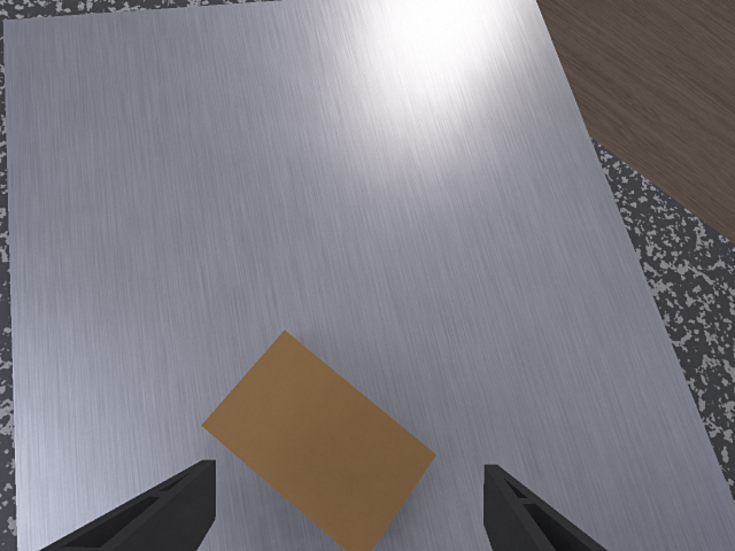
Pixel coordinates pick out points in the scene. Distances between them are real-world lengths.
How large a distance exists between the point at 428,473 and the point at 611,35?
5.335 feet

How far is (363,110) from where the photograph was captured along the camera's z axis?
0.777 feet

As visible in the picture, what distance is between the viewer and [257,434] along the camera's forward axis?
0.167 m

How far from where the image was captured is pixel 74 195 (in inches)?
8.11

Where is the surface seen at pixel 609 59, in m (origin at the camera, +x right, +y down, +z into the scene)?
(0.700, -0.626, 1.401)

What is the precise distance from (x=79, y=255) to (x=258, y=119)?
98mm

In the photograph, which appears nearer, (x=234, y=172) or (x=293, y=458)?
(x=293, y=458)

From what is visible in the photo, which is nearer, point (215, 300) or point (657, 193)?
point (215, 300)

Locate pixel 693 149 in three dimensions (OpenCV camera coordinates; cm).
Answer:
(90.2, -34.8, 134.2)

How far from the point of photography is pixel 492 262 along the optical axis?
0.221 metres

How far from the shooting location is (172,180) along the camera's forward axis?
0.701ft

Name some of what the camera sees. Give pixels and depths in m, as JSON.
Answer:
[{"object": "block", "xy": [320, 443], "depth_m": 0.169}]

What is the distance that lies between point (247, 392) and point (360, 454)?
0.148 feet

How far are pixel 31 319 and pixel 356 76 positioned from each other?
0.180 meters

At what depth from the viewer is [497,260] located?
22.2cm

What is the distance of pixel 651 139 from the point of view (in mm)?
1334

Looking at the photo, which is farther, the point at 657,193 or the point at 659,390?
the point at 657,193

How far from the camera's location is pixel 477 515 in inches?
7.42
